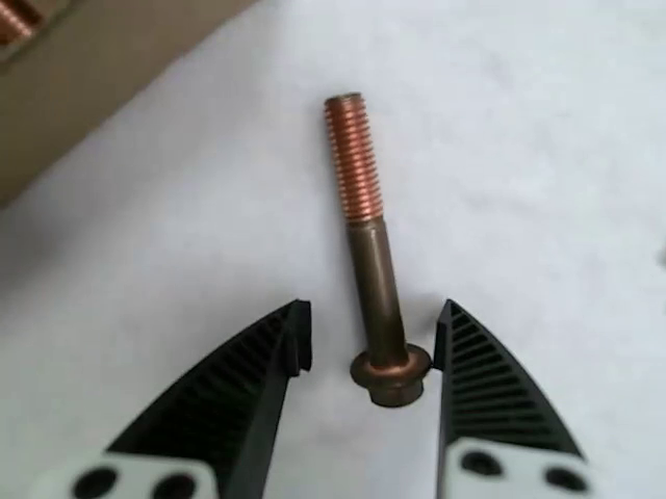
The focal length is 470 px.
Quick one: depth of the bolt at <366, 239>?
11.8 cm.
Could you check if the spot at pixel <181, 121> is closer to the camera than 7 cm? (yes/no)
No.
So how far is the spot at pixel <159, 245> from the bolt at <366, 239>?
5.6 cm.
distance from the spot at pixel <663, 396> to the spot at pixel <430, 220>?
8.8 cm.
depth of the spot at pixel <205, 149>
11.8 cm.
The spot at pixel <582, 112> or the spot at pixel <663, 396>: which one is farther away from the camera?
The spot at pixel <663, 396>.
What is the distance between the camera and the spot at pixel <430, 220>?
12.2 cm.
